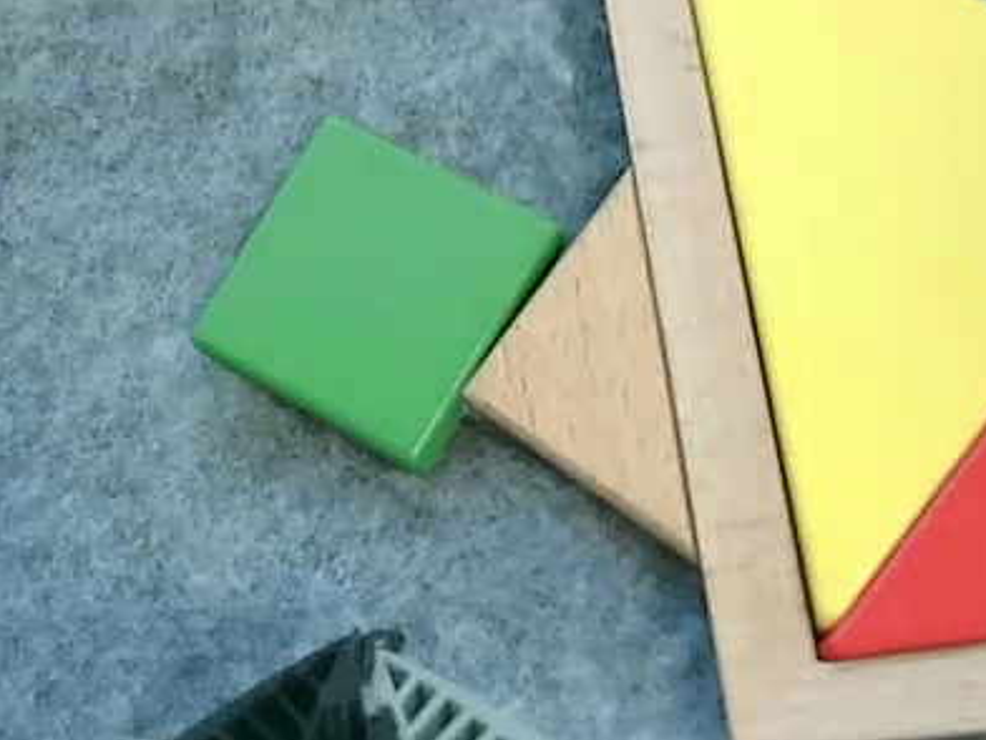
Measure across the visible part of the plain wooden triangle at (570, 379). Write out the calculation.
Real span: about 2.4 cm
Edge pixels: (466, 397), (662, 364)
Span in pixels = sqrt((662 - 466)^2 + (397 - 364)^2) = 199 px
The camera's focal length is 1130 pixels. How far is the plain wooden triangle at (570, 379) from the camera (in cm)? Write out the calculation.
Depth = focal length * real span / span in pixels = 1130 * 2.4 / 199 = 13.6 cm
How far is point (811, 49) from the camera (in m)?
0.135
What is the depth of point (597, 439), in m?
0.136
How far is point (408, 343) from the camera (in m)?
0.143
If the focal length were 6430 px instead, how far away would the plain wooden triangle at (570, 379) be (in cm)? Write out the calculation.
Depth = focal length * real span / span in pixels = 6430 * 2.4 / 199 = 77.5 cm
